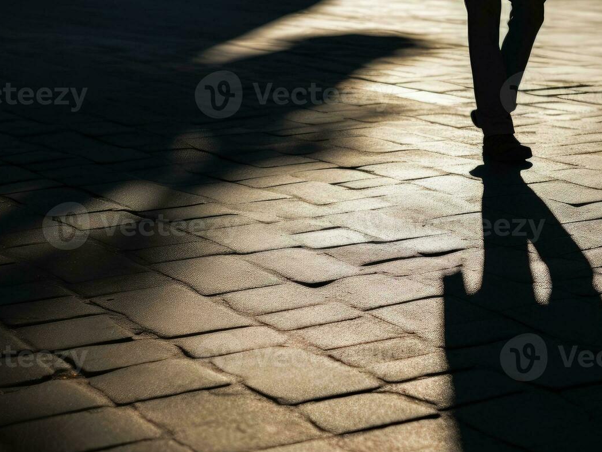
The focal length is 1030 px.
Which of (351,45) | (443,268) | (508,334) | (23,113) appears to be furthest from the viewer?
(351,45)

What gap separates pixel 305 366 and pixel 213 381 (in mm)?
260

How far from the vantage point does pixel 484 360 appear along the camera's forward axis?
2850 millimetres

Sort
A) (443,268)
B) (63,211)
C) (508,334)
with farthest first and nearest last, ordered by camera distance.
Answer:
1. (63,211)
2. (443,268)
3. (508,334)

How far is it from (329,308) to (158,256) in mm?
828

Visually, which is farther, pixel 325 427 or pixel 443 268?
pixel 443 268

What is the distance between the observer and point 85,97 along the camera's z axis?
6.99 metres

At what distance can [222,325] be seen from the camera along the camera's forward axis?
3127 millimetres

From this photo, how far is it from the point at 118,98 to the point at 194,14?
5508mm

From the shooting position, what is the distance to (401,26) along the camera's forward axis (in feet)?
36.8

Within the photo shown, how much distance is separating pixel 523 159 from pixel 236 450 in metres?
3.29

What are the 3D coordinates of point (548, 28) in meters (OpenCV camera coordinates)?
(2.64, -2.11, 10.97)

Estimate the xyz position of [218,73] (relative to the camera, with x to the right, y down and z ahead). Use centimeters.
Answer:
(-62, -116, 790)

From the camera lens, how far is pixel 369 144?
566cm

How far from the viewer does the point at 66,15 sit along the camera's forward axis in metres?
11.9

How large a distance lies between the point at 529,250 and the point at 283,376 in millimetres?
1441

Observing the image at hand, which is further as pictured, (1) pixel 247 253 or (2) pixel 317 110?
(2) pixel 317 110

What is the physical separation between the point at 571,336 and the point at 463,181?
192 centimetres

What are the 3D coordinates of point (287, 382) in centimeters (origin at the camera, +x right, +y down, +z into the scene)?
(-3, 41, 273)

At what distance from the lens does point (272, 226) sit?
4.15m

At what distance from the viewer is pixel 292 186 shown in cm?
478

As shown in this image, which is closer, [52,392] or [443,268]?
[52,392]

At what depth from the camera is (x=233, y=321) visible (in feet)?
10.4
